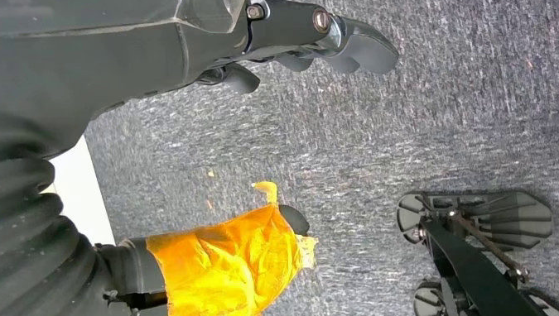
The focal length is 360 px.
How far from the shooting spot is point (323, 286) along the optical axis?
773 mm

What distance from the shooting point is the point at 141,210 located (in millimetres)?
1107

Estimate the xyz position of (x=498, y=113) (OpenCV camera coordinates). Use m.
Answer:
(0.323, -0.065, 0.504)

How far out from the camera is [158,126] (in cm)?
96.9

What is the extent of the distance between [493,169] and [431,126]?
0.113 meters

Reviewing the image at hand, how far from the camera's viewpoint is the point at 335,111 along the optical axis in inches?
25.96

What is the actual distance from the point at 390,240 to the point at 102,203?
0.984 meters

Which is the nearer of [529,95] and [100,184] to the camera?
[529,95]

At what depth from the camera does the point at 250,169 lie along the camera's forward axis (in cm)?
81.7

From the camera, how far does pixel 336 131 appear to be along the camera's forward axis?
2.191ft

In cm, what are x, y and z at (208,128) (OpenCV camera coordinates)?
(-16.8, -7.1, 86.4)

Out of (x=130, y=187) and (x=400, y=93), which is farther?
(x=130, y=187)

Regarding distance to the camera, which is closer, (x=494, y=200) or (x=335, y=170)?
(x=494, y=200)

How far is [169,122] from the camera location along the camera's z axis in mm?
940

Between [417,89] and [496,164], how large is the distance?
0.165 m

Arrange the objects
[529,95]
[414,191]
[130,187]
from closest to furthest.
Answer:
1. [529,95]
2. [414,191]
3. [130,187]

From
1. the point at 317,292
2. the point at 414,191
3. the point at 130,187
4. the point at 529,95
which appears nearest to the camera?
the point at 529,95

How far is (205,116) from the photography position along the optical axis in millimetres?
859

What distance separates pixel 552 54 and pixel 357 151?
32.6cm

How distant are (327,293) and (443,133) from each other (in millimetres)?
427

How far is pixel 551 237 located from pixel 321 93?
0.434m

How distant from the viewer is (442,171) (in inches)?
22.46

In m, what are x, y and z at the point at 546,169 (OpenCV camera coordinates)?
(0.383, 0.017, 0.485)
